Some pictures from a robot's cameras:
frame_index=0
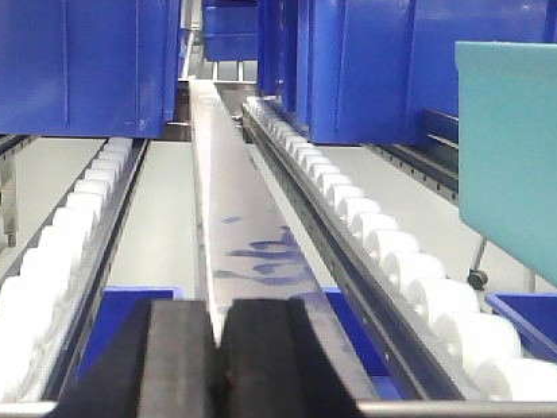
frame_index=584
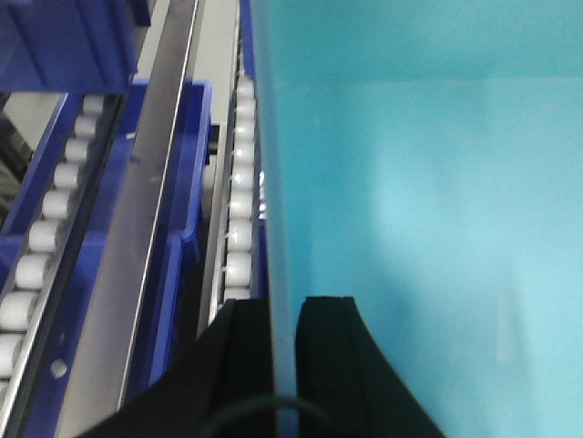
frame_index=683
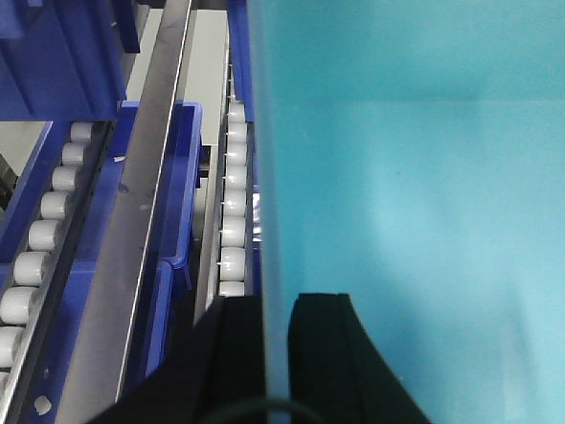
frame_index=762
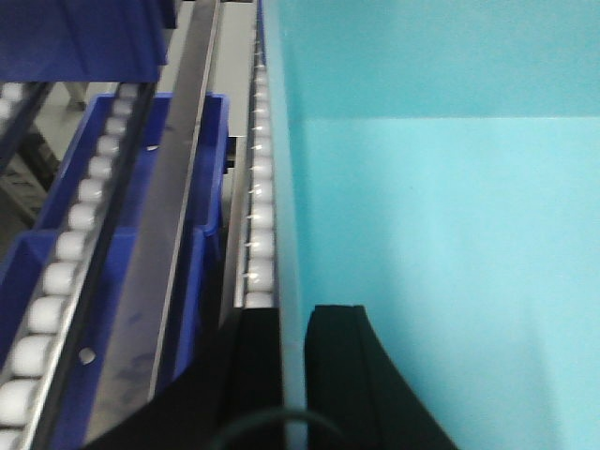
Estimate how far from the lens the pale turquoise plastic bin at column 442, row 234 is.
Maybe 20.6 centimeters.

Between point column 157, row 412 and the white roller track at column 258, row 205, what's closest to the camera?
Point column 157, row 412, I think.

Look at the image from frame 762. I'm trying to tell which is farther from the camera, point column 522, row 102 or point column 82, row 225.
point column 82, row 225

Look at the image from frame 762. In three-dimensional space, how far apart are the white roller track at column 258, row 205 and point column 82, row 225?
17.2 centimeters

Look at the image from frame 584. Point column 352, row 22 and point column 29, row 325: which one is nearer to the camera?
Point column 352, row 22, I think.

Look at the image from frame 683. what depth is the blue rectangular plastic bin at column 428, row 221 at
Close to 21.5 centimeters.

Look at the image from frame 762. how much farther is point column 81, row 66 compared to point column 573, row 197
That's about 37.0 centimeters.

